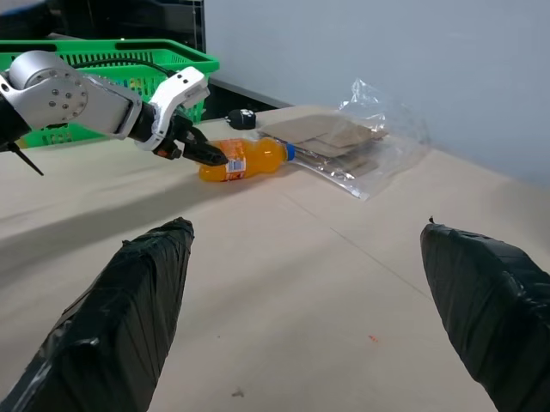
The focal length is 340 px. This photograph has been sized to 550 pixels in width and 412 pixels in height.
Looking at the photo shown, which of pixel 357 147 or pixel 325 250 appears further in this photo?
pixel 357 147

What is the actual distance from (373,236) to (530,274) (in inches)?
13.60

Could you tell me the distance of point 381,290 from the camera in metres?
0.327

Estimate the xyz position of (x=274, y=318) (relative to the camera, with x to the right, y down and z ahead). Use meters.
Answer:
(0.002, 0.096, 0.293)

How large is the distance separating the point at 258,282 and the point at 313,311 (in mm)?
61

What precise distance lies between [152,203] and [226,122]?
0.348 m

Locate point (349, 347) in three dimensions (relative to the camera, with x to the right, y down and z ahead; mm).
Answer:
(61, 111, 269)

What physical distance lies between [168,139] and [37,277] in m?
0.202

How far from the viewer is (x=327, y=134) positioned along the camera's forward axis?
591mm

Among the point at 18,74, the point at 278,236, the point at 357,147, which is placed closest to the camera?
the point at 18,74

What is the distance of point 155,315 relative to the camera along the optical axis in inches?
2.80

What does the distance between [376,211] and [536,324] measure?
402 millimetres

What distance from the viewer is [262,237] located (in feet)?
1.291

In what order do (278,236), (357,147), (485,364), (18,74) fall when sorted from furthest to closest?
(357,147) → (278,236) → (18,74) → (485,364)

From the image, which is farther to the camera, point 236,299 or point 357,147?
point 357,147

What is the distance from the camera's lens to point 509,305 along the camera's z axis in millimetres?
62

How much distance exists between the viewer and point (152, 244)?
77 millimetres

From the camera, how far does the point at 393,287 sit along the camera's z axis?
33.2cm

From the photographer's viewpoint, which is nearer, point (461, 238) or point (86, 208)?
point (461, 238)

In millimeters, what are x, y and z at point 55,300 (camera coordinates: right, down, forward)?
(-197, 84, 302)

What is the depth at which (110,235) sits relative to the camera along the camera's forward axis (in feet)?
1.257

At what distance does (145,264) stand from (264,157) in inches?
17.55

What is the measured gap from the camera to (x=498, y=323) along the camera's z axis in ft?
0.213
